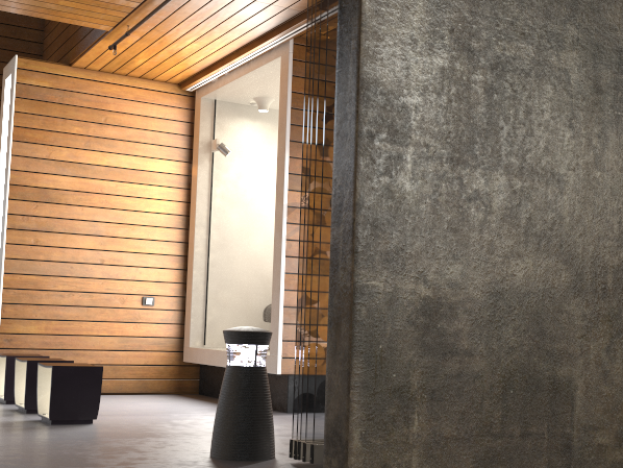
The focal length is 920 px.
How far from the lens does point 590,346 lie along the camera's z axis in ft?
10.9

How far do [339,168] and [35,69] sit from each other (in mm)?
6296

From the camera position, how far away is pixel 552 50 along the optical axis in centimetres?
332

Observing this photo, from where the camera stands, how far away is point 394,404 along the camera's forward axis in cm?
288

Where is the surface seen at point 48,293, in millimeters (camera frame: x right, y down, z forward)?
(-2406, 544, 8452)

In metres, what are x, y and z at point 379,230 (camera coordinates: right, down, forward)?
(0.21, -0.01, 2.90)

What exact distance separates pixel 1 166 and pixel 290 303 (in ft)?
10.7

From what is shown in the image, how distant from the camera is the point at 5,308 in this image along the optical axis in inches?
325

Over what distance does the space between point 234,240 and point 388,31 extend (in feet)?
20.8

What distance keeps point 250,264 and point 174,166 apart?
123cm

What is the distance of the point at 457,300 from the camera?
3.03 metres

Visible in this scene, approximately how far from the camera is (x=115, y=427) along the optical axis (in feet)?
19.9

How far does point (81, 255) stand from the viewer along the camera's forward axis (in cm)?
863

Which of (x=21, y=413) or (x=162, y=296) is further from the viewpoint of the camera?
(x=162, y=296)

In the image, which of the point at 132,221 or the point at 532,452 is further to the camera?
the point at 132,221

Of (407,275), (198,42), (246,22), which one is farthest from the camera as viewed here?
(198,42)

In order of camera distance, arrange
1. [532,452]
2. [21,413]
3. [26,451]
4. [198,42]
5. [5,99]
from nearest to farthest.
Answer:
1. [532,452]
2. [26,451]
3. [21,413]
4. [198,42]
5. [5,99]

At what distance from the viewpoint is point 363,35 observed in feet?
9.59

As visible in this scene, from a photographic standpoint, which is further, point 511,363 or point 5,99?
point 5,99

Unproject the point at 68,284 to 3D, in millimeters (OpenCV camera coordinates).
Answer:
(-2251, 463, 8549)

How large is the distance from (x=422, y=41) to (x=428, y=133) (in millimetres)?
307

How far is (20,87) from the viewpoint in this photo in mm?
8460

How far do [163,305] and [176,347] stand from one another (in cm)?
43
